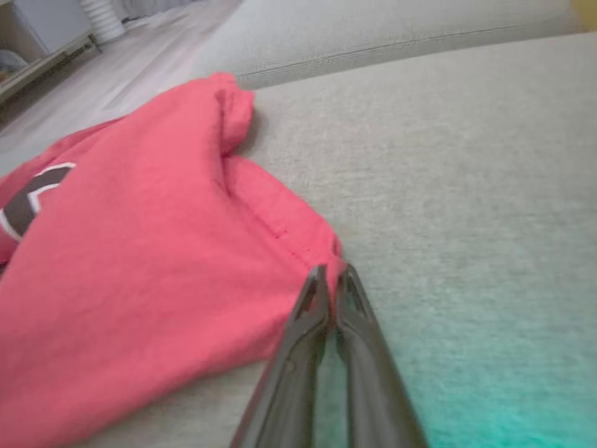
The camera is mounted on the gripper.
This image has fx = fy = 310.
Input: Need depth of the garment seen at 116,279 from the camera.
Output: 4.3 inches.
Input: From the camera's point of view, which is nearer: the point at 140,264 or the point at 232,66?
Output: The point at 140,264.
Input: How far away does the point at 557,86 sit from the point where this was shot?
Output: 6.1 inches.
Input: Estimate the camera's range to the point at 67,368.
Output: 3.8 inches.
Input: I'm wondering how far the point at 3,402 is from the garment seen at 116,279.
Output: 1.9 inches.
